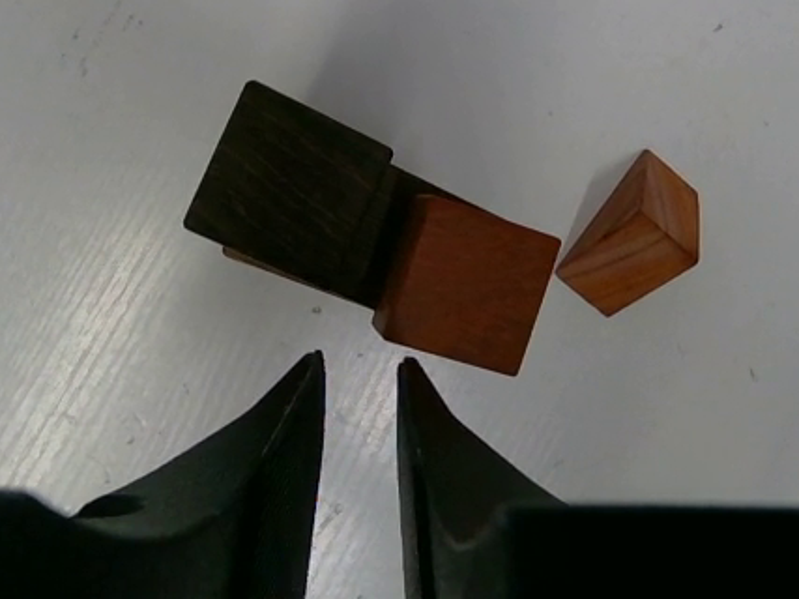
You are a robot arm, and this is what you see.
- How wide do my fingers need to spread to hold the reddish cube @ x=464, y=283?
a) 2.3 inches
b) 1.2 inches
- b
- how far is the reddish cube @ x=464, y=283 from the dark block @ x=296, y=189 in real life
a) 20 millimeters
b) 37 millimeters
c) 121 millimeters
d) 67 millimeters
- b
